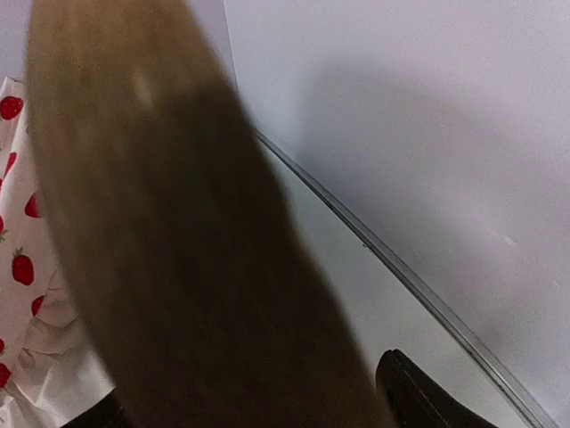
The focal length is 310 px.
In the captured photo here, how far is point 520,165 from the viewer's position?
0.148 m

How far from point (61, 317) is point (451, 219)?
0.978 feet

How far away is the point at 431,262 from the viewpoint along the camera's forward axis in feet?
0.863

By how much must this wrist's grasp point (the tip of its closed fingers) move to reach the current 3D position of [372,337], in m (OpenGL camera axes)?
(0.080, -0.051, -0.142)

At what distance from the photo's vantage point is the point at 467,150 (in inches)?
7.37

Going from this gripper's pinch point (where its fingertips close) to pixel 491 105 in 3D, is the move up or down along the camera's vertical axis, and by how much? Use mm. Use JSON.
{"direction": "up", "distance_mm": 121}

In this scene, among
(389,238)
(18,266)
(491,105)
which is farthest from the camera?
(389,238)

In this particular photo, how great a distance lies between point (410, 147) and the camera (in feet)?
0.801

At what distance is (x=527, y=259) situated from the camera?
160mm

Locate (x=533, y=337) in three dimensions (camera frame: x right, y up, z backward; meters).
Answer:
(0.191, -0.092, -0.161)

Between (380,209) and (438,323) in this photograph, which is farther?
(380,209)

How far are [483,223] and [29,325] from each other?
31.7 cm

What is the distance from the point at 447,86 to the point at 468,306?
0.604 feet

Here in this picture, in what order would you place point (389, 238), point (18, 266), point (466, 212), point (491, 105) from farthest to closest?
point (389, 238) > point (466, 212) > point (491, 105) > point (18, 266)

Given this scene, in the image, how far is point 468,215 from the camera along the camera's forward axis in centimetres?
20.5

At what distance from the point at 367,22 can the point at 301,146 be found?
251 millimetres

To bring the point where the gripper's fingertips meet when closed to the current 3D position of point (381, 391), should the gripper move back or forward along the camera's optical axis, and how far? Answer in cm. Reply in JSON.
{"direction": "back", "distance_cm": 2.4}

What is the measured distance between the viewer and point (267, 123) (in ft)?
1.887

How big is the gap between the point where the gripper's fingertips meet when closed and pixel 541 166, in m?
0.180

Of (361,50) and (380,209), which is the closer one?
(361,50)

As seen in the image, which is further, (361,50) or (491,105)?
(361,50)

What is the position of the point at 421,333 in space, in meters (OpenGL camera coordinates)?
(0.123, -0.102, -0.230)

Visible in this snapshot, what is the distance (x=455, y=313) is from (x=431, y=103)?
0.187 meters

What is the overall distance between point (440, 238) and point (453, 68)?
0.143 m

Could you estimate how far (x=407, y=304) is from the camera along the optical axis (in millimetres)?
256

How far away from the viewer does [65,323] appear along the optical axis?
6.32 inches

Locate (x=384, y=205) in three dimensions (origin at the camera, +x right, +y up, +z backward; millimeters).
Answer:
(112, 10, -312)
